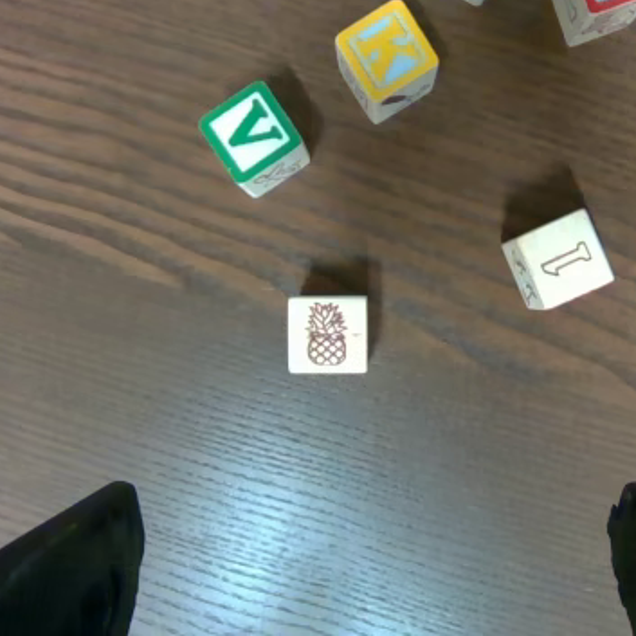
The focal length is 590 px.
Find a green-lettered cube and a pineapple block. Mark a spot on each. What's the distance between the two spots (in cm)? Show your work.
Green-lettered cube: at (249, 130), depth ~ 22.3 cm
Pineapple block: at (325, 318), depth ~ 22.5 cm
Offset in the image plane ~ 7.7 cm
Depth offset = 22.5 - 22.3 = 0.2 cm
Distance = sqrt(offset in the image plane**2 + depth offset**2) = sqrt(7.7**2 + 0.2**2) = 7.7 cm
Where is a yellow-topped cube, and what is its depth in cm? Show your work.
Location: (390, 62)
Opposite edges: (349, 83), (424, 37)
Span in the image = sqrt((424 - 349)**2 + (83 - 37)**2) = 88 px
True span ~ 3.3 cm
Distance from the camera = focal length * true span / span in the image = 590 * 3.3 / 88 = 22.1 cm
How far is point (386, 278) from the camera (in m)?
0.26
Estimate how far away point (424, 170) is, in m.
0.25
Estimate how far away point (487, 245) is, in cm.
25.5
